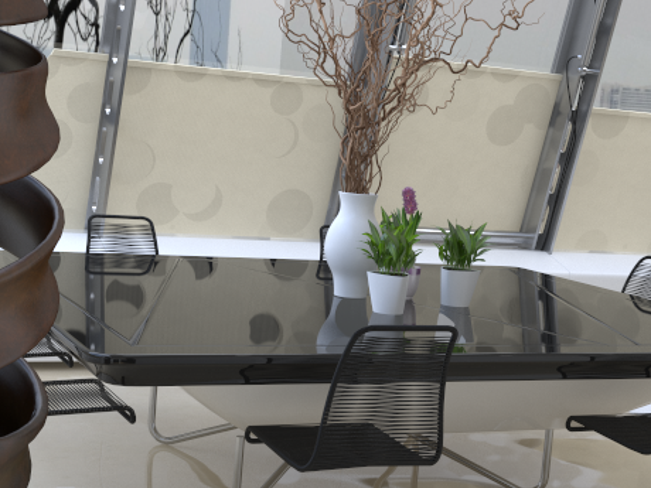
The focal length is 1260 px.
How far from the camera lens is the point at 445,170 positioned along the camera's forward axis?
8176mm

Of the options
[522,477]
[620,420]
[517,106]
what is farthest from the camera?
[517,106]

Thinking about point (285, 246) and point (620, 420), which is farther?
point (285, 246)

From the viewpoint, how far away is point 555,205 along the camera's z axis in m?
8.38

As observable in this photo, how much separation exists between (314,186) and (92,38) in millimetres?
1670

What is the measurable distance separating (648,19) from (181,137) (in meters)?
3.29

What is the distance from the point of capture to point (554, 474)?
555 centimetres

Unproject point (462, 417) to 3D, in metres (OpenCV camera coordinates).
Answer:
(0.52, 0.66, 4.72)

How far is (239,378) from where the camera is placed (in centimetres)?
383

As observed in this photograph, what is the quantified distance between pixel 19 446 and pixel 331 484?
2.82m

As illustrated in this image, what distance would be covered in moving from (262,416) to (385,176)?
3.88 meters

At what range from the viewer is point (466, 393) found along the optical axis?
454cm

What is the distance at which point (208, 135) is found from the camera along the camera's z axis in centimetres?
746

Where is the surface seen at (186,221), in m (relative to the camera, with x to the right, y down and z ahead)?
(-0.84, -0.14, 7.64)

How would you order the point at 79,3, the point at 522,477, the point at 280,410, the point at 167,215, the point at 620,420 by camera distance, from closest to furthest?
the point at 280,410, the point at 620,420, the point at 522,477, the point at 79,3, the point at 167,215

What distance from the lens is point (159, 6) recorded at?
7.10 metres

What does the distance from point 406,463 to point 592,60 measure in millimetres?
4916

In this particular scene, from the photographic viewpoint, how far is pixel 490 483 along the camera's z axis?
17.5 ft

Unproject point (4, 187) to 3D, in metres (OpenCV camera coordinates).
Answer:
(-0.68, -0.12, 2.69)

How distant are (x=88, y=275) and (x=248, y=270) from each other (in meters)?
0.86

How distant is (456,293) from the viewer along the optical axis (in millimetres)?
5159

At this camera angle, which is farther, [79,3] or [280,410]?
[79,3]

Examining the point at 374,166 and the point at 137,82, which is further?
the point at 374,166
